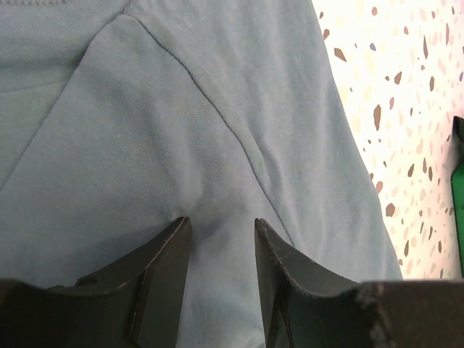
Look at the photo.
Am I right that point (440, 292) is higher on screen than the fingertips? No.
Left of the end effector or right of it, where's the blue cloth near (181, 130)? I'd say left.
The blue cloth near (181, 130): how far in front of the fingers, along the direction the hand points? 3.2 cm in the pointing direction.
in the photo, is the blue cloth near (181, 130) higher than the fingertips Yes.
